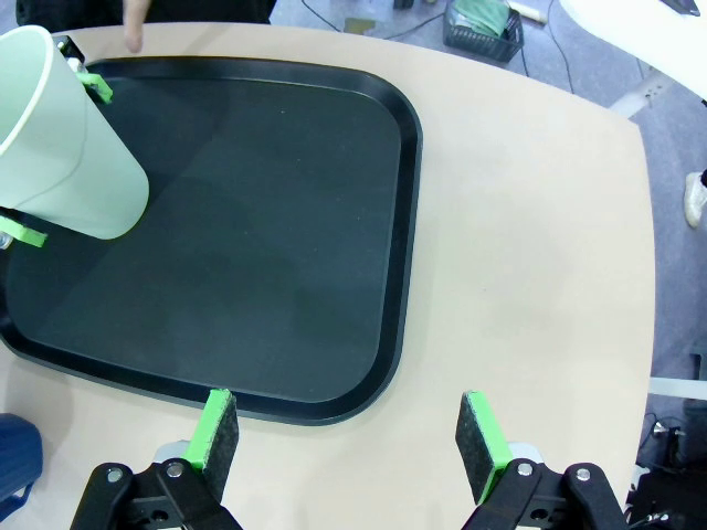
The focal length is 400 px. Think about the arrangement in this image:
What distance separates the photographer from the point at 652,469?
1.067m

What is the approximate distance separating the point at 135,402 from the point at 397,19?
1.563 metres

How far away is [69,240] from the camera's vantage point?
0.851 feet

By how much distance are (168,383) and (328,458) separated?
4.91 inches

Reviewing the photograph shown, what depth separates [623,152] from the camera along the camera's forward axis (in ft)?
1.063

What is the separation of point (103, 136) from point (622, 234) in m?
0.412

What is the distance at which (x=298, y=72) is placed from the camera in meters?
0.289

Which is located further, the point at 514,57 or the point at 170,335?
the point at 514,57

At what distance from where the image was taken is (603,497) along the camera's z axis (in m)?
0.077

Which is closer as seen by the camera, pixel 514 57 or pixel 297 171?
pixel 297 171

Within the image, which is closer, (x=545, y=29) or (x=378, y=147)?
(x=378, y=147)

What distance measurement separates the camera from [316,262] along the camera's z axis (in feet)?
0.904

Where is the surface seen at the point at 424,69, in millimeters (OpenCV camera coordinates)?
(61, -180, 312)

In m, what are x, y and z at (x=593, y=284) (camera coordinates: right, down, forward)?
(0.205, 0.008, 0.300)

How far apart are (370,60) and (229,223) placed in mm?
184

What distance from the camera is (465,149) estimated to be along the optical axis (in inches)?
11.97

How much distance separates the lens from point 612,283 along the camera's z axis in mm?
302
